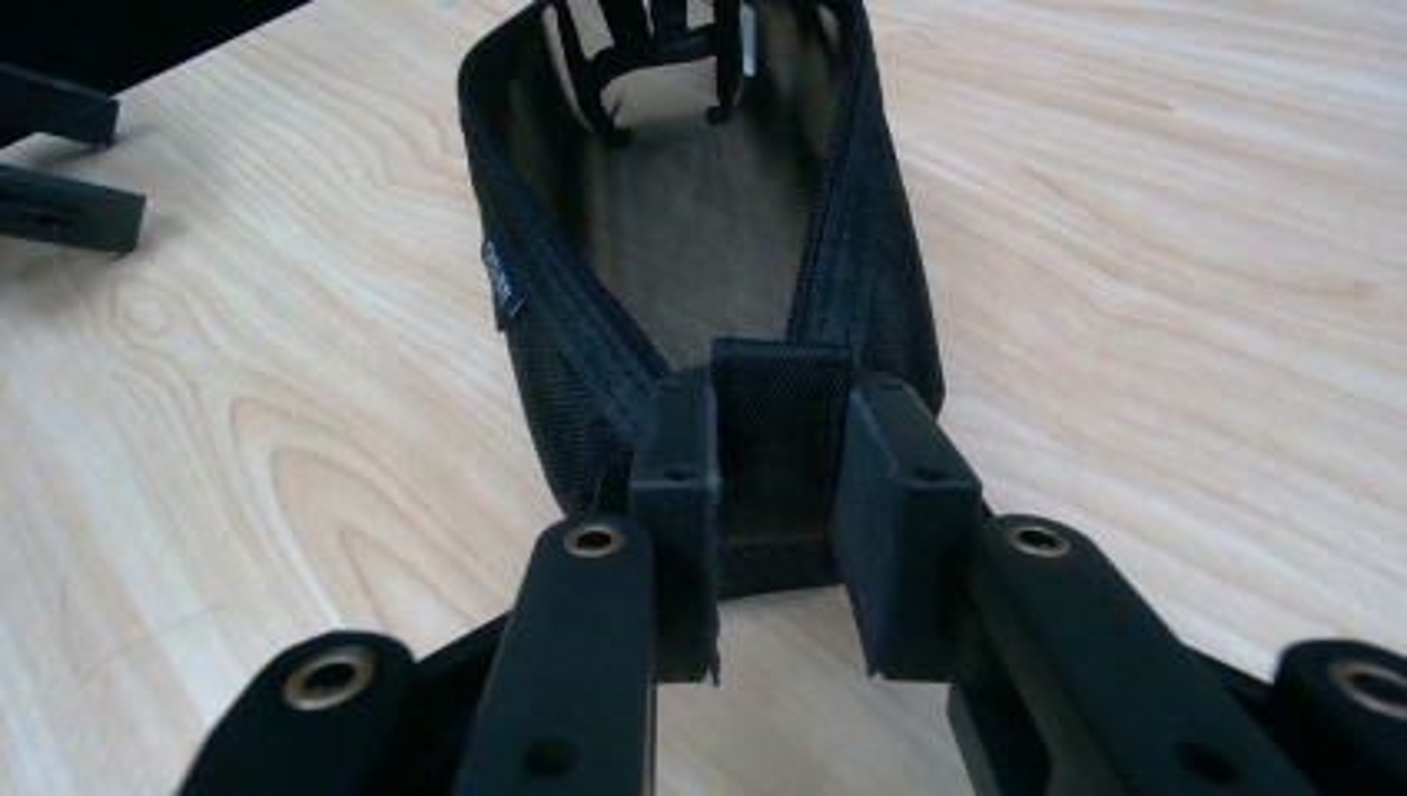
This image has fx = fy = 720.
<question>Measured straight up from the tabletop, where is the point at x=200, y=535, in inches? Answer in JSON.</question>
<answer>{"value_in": 0.0}</answer>
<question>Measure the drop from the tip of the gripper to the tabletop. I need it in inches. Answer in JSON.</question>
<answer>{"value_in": 2.4}</answer>
